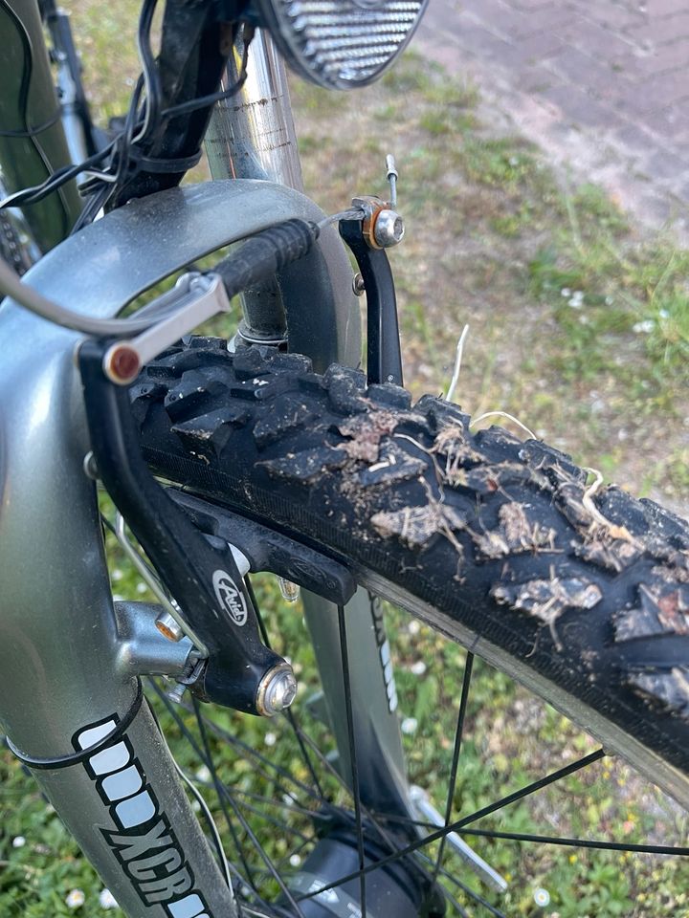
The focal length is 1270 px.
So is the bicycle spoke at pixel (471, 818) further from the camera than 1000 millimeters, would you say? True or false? False
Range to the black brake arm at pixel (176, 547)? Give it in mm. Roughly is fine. Approximately 373 millimeters
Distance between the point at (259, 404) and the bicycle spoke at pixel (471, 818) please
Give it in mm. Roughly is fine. Approximately 195 millimeters
